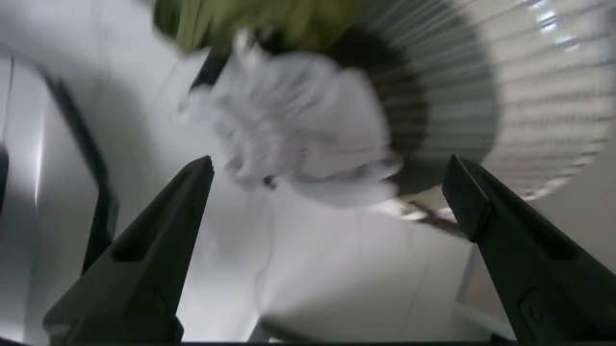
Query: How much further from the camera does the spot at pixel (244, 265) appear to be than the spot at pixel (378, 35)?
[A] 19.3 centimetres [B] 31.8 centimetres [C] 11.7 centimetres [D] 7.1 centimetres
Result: C
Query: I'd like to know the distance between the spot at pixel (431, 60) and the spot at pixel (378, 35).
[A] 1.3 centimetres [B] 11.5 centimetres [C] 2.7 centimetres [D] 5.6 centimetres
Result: B
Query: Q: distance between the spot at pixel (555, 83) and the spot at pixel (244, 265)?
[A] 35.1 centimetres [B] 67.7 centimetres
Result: B
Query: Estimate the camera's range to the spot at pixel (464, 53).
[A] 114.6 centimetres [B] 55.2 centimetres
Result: B
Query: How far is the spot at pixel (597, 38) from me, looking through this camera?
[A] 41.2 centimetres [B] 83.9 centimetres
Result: A
